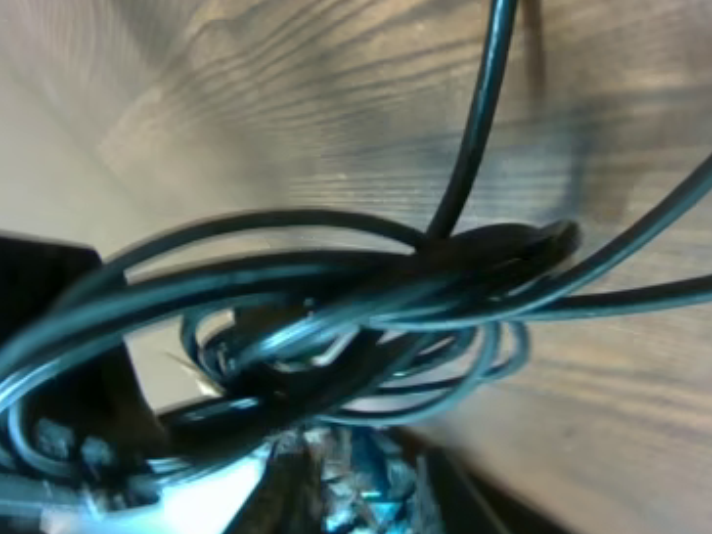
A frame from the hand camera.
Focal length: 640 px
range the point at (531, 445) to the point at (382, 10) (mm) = 252
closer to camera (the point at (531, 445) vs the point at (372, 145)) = point at (372, 145)
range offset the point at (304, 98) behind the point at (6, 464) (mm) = 90
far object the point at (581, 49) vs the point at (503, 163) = point at (503, 163)
